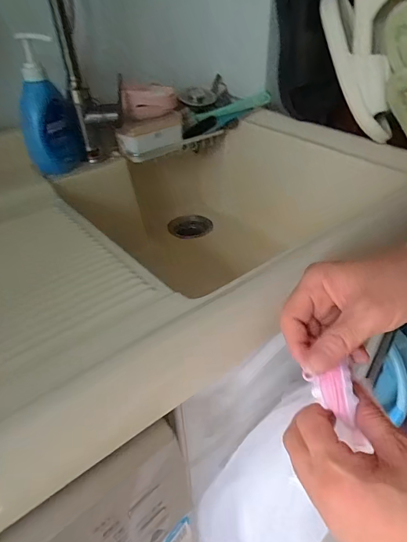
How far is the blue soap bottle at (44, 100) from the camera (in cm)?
65.3
